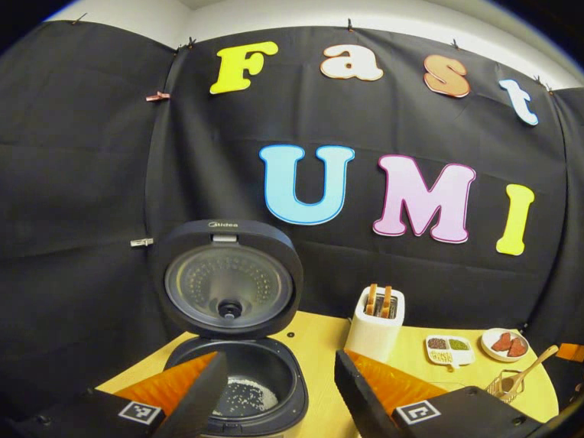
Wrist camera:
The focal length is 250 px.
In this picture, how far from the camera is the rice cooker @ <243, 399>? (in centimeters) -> Around 31.6 cm.
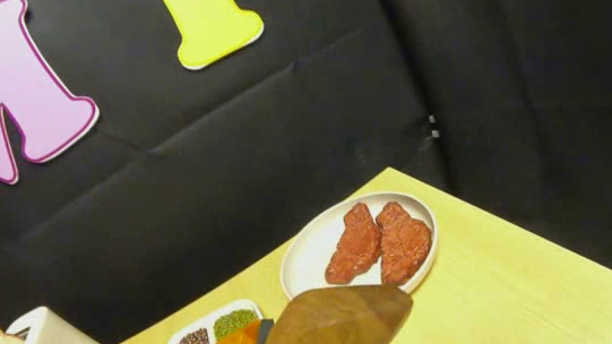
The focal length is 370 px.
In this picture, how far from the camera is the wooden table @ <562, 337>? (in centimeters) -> Around 22.3 cm.
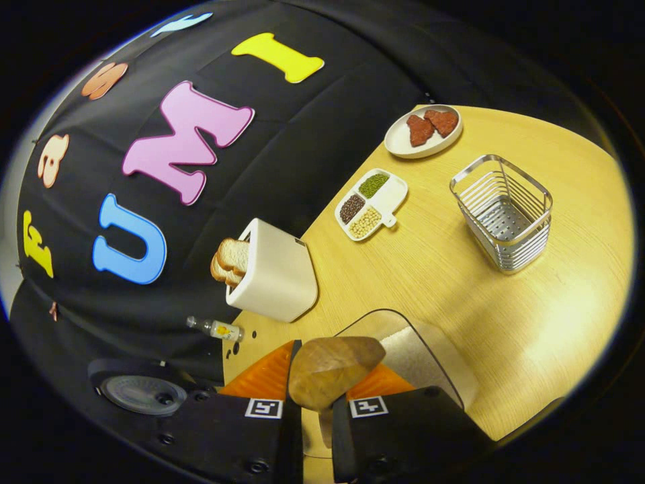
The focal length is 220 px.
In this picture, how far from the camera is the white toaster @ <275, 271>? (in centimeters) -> Around 36.5 cm.
